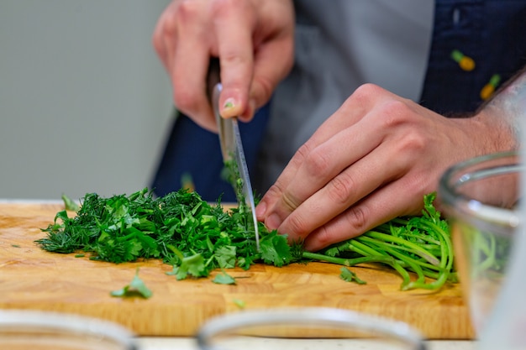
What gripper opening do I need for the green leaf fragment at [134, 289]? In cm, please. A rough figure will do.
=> Looks like 3 cm.
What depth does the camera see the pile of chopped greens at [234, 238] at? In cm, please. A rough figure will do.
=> It's 97 cm away.
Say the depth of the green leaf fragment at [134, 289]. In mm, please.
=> 874 mm.
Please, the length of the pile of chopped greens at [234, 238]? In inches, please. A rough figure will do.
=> Best guess, 13 in.
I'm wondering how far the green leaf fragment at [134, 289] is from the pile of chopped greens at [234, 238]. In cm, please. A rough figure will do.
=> About 13 cm apart.
